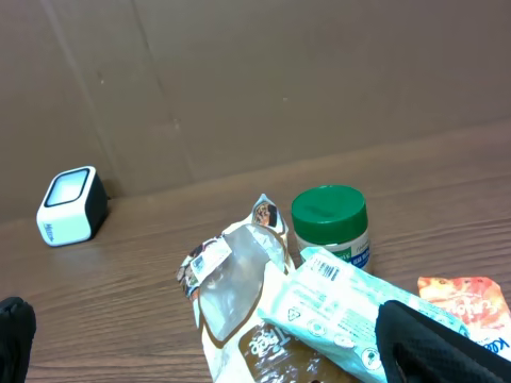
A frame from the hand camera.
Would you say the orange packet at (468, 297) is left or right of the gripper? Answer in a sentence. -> The lateral correction needed for the orange packet at (468, 297) is to the right.
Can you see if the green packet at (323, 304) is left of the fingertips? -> no
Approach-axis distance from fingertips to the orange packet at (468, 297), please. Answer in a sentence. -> The along-axis distance from the fingertips to the orange packet at (468, 297) works out to 12.8 centimetres.
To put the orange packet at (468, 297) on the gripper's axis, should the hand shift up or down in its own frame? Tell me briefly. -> You'd move down.
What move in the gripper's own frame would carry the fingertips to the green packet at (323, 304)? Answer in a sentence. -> You'd move 7.8 centimetres to the right, 10.4 centimetres down and 11.7 centimetres forward.
